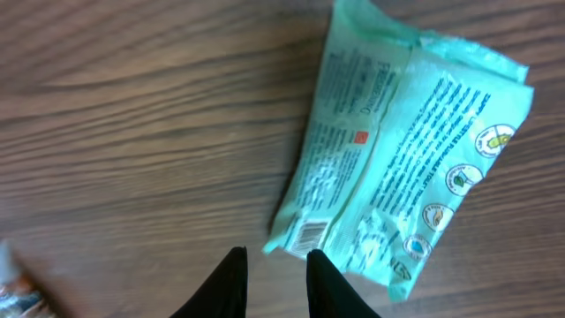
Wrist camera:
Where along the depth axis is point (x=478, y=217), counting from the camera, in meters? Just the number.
0.145
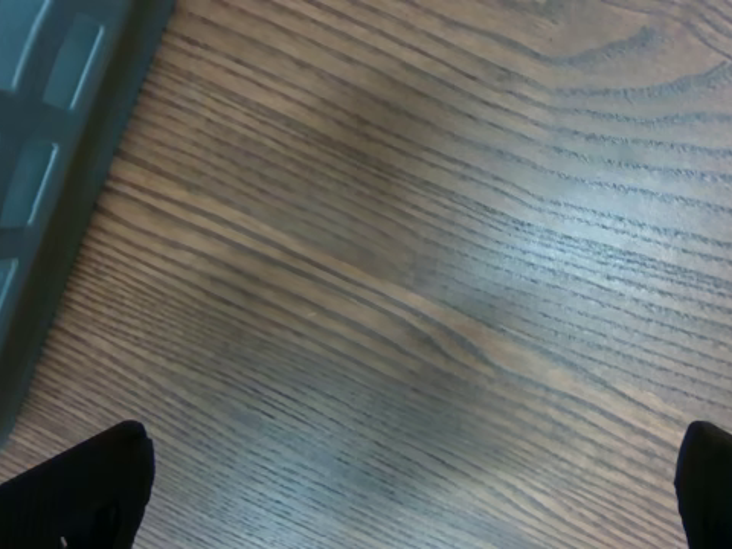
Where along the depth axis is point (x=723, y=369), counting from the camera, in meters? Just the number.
0.173
